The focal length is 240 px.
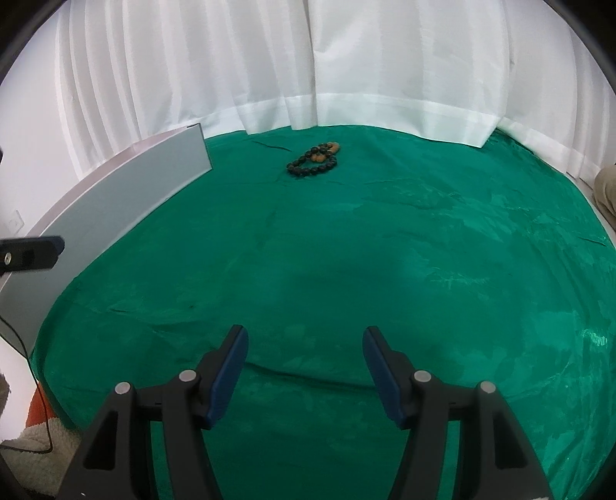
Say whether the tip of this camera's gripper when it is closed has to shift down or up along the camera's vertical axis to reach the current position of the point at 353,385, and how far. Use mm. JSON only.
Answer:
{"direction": "down", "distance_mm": 34}

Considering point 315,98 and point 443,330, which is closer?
point 443,330

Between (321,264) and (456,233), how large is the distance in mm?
144

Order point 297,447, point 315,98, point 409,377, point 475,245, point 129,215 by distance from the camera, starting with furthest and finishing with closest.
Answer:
point 315,98
point 129,215
point 475,245
point 297,447
point 409,377

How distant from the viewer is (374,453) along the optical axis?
3.68 inches

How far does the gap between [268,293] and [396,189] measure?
201mm

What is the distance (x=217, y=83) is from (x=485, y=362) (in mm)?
807

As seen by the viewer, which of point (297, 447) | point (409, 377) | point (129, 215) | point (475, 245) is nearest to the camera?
point (409, 377)

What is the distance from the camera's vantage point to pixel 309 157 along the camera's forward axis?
362 mm

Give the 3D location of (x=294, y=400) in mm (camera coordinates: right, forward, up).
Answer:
(-6, 122, -79)

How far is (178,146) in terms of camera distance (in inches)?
13.03

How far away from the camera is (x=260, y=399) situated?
0.123m

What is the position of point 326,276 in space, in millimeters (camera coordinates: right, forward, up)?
(18, 187, -9)

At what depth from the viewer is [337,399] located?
120 mm

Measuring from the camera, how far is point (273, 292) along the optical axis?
181 mm

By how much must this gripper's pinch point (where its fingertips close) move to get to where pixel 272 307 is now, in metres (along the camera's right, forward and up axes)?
(-0.024, 0.042, 0.006)

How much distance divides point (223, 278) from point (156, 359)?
9.2 centimetres

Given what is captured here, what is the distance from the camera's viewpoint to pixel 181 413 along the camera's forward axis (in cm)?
5.3

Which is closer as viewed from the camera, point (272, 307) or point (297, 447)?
point (297, 447)

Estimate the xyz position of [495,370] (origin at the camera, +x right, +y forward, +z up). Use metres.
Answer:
(0.128, 0.107, -0.070)

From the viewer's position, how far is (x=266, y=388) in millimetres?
128

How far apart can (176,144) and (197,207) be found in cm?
14.4

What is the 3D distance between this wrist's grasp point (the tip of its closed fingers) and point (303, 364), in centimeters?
2.6

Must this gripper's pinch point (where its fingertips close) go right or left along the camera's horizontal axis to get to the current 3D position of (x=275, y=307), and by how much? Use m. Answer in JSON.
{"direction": "left", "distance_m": 0.022}

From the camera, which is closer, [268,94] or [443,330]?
[443,330]

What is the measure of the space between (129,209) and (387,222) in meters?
0.369

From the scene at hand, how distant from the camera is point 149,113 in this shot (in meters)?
0.550
